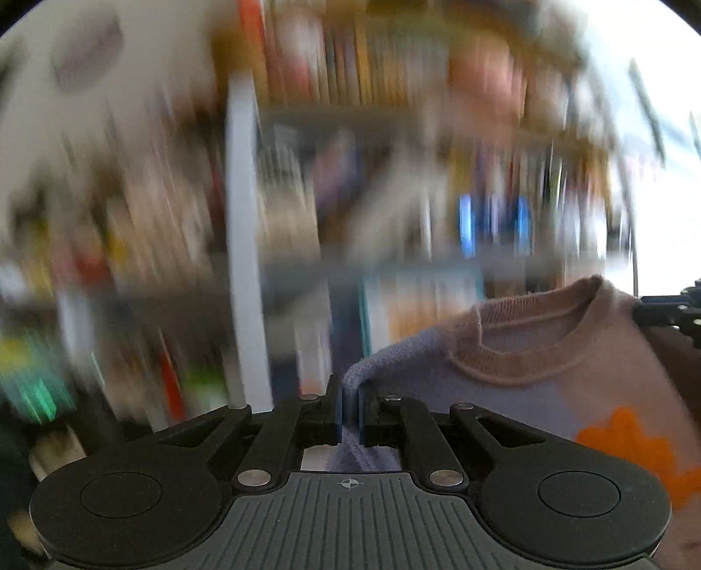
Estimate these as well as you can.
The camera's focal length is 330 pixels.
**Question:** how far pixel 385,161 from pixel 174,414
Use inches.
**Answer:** About 22.8 in.

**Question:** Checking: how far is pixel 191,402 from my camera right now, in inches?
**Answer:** About 19.9 in.

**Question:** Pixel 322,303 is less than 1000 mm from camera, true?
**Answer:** Yes.

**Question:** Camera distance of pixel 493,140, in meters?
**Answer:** About 0.569 m.

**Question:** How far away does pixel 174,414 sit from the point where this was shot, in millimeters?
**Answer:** About 466 mm.

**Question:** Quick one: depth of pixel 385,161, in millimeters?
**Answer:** About 560 mm.

